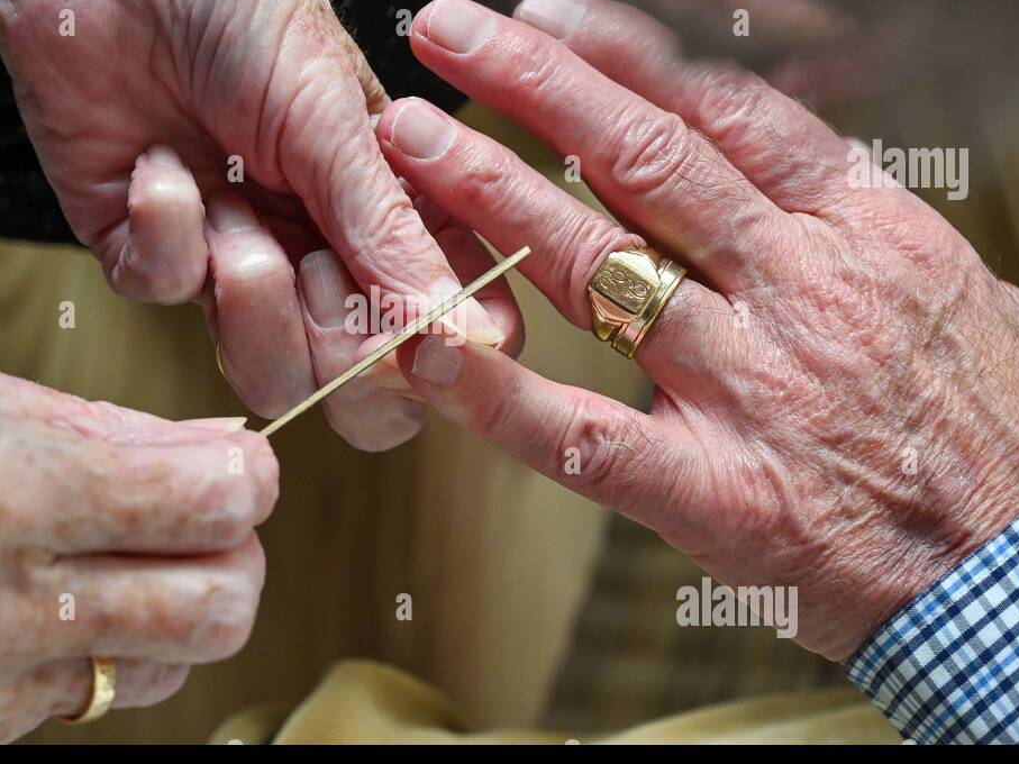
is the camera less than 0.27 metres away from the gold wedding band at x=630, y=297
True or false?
false
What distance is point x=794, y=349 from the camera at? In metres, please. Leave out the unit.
0.399
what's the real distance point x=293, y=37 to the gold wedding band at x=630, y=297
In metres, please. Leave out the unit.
0.097
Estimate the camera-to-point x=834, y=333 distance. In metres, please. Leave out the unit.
0.399
